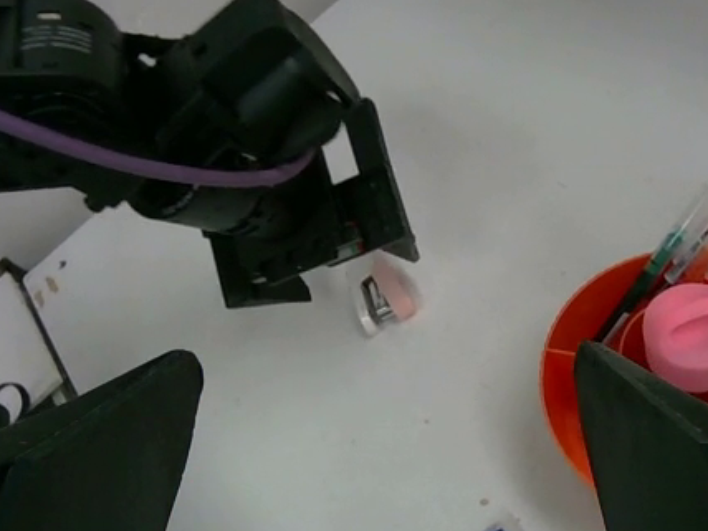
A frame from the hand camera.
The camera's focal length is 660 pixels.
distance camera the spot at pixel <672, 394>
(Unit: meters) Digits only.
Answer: 0.104
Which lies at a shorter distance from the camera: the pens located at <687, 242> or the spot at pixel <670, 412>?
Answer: spot at pixel <670, 412>
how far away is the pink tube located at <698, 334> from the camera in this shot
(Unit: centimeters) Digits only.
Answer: 26.1
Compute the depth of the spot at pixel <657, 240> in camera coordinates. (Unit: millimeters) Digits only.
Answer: 453
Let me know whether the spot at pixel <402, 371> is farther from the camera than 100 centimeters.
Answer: no
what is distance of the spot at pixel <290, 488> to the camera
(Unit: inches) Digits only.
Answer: 18.8
